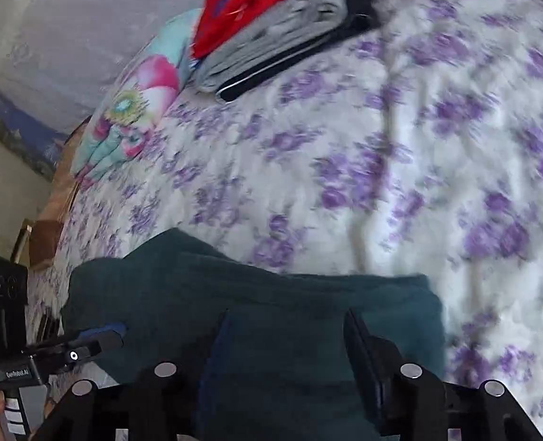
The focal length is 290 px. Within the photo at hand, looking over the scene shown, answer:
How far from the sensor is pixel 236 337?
0.181 m

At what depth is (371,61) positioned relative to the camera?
252 mm

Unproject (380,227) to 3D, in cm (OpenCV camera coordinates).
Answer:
(6.6, 0.4, 16.6)

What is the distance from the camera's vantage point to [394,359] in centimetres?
7.6

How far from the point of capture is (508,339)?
94mm

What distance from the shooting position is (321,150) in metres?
0.223

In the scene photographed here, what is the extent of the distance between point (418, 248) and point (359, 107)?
13.8 cm

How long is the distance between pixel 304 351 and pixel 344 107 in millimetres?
198

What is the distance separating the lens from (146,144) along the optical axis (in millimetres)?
492

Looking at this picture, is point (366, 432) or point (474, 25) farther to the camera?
point (474, 25)

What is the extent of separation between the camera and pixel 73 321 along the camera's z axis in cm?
33.6

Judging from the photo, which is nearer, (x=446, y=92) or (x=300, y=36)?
(x=446, y=92)

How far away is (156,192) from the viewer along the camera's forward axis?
0.378 m

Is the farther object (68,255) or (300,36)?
(68,255)

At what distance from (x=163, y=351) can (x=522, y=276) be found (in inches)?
10.11

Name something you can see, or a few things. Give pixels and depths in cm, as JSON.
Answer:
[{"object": "colourful pillow", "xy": [130, 117], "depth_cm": 47.8}]

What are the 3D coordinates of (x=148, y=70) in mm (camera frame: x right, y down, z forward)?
(-253, -309, 502)

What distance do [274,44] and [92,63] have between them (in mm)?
813
